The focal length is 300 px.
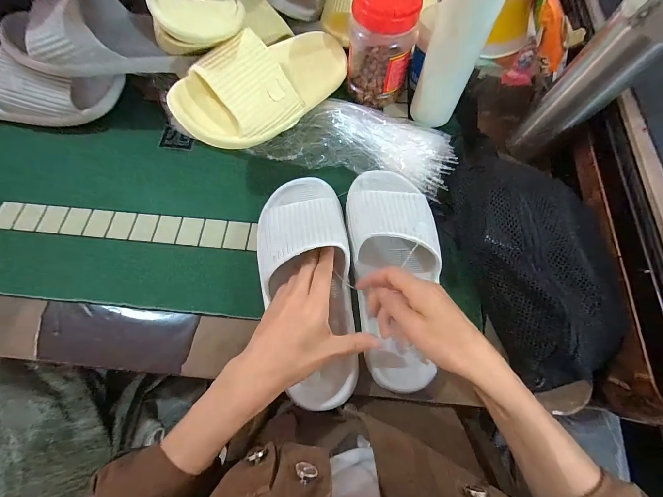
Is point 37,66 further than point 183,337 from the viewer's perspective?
Yes

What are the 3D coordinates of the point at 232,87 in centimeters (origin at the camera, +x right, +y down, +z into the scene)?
(-11.6, -18.8, 34.6)

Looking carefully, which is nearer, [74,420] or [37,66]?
[37,66]

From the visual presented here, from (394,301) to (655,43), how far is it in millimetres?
342

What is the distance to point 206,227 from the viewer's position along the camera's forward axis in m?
0.395

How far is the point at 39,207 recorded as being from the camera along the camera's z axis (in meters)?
0.408

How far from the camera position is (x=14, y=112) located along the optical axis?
425 mm

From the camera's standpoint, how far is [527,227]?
0.315m

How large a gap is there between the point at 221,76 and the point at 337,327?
31.7 cm

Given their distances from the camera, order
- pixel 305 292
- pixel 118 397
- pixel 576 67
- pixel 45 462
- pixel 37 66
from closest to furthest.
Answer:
pixel 305 292
pixel 576 67
pixel 37 66
pixel 45 462
pixel 118 397

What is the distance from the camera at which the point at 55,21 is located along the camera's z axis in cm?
37.6

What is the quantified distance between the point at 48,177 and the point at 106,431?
0.453m

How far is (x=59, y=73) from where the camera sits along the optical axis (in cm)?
40.7

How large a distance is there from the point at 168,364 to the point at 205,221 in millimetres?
180

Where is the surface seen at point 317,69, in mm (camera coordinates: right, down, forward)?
(-21, -260, 430)

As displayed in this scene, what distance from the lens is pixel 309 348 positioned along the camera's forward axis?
276 millimetres

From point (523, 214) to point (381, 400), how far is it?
0.836 ft

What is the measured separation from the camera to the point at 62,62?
403 millimetres

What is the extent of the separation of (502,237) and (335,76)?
330 mm

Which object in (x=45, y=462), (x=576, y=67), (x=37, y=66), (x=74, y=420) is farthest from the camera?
(x=74, y=420)

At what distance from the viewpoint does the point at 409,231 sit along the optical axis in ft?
1.031

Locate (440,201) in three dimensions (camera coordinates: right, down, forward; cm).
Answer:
(14.3, -6.2, 38.8)

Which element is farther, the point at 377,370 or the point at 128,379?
the point at 128,379
